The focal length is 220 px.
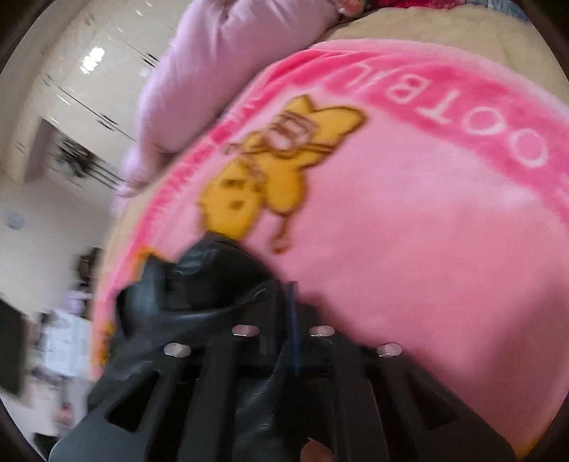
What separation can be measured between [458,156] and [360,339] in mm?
124

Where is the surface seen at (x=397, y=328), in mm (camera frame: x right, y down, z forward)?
(56, 46, 89)

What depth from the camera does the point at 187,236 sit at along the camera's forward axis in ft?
0.922

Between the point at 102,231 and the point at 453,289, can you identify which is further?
the point at 102,231

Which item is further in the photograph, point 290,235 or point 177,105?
point 177,105

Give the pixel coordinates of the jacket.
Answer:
[199,284]

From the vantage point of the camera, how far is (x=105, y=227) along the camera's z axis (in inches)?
94.92

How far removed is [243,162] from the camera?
10.22 inches

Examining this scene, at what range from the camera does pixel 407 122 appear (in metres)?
0.130

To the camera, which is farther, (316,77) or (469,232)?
(316,77)

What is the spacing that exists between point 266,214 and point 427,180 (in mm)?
133

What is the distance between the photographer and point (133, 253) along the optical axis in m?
0.439

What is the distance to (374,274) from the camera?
110mm

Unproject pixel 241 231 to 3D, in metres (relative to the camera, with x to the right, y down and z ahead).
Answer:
(-0.039, -0.002, 0.205)

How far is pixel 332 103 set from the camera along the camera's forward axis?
19.7 centimetres

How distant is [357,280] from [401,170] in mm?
76

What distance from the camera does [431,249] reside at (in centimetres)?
9.2

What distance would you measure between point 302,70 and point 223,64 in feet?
0.774

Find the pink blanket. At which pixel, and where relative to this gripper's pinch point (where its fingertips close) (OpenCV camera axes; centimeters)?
(408, 231), offset (6.7, -3.8, -2.4)
